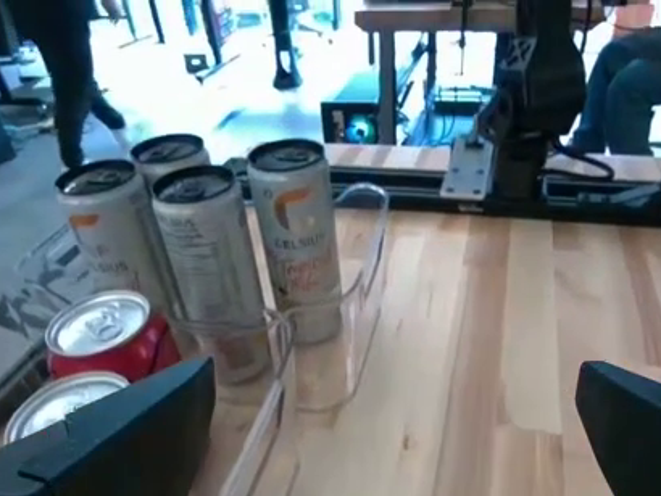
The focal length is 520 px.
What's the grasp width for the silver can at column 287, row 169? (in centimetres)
5.4 cm.

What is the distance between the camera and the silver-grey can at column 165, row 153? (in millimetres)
384 mm.

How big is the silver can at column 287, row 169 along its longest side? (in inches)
6.4 in.

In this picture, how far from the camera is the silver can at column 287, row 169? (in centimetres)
35.1 cm.

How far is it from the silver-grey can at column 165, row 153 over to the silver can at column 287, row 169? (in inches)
4.0 in.

